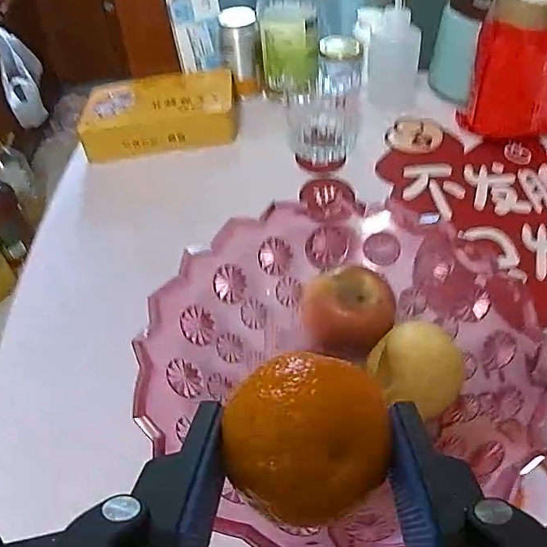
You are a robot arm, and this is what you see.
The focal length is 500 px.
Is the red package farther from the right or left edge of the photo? left
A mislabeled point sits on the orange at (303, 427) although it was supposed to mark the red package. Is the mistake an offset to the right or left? left
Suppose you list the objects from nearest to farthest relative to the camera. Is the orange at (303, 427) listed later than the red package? no
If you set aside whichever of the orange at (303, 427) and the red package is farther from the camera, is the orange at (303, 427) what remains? yes
